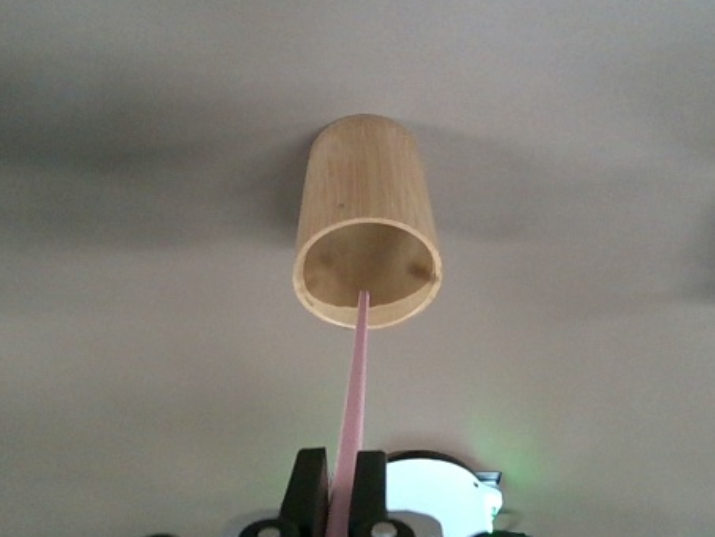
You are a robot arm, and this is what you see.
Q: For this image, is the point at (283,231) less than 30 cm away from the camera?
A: no
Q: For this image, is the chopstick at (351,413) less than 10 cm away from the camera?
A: no
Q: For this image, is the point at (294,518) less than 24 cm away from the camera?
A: yes
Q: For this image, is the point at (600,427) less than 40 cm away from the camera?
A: no
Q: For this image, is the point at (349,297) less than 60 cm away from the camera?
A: yes
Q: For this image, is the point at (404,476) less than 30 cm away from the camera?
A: no
